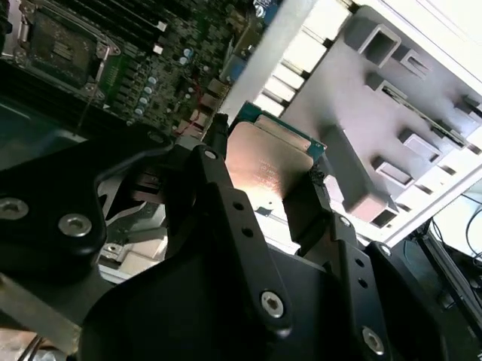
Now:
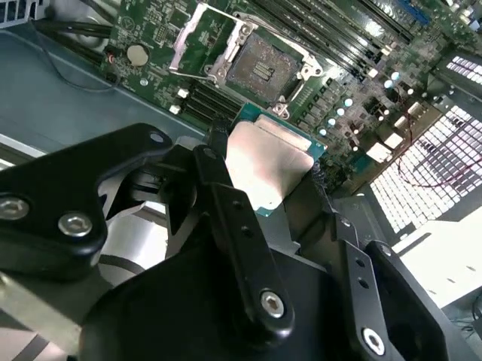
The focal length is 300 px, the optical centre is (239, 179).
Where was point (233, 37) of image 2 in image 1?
[15, 16]
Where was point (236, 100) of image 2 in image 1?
[46, 80]
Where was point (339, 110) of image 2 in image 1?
[146, 89]
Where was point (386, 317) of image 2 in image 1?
on the gripper
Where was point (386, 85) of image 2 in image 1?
[182, 62]
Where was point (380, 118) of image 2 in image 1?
[187, 95]
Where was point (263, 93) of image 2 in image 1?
[70, 73]
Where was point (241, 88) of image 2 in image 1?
[47, 68]
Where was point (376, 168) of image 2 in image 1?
hidden
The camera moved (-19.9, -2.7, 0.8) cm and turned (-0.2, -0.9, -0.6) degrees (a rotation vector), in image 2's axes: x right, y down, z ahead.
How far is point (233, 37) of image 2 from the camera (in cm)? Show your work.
Match in image 1: (15, 16)
Lens distortion: small
Without the rotation = (15, 16) rotated by (0.2, 0.9, 0.6) degrees = (24, 14)
Shift in x = 24 − 233 = -209 px
Pixels from centre = 24 − 239 = -215 px
Depth = (focal length × move right − pixels from centre × move ahead) / shift = (300 × (-19.9) − (-215) × 0.8) / (-209) = (-5970 − (-172)) / (-209) = -5798 / (-209) = 27.7 cm
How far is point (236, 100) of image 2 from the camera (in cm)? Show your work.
Match in image 1: (46, 80)
Lens distortion: small
Without the rotation = (46, 80) rotated by (0.2, 0.9, 0.6) degrees = (53, 78)
Shift in x = 53 − 236 = -183 px
Pixels from centre = 53 − 239 = -186 px
Depth = (focal length × move right − pixels from centre × move ahead) / shift = (300 × (-19.9) − (-186) × 0.8) / (-183) = (-5970 − (-148.8)) / (-183) = -5821.2 / (-183) = 31.8 cm
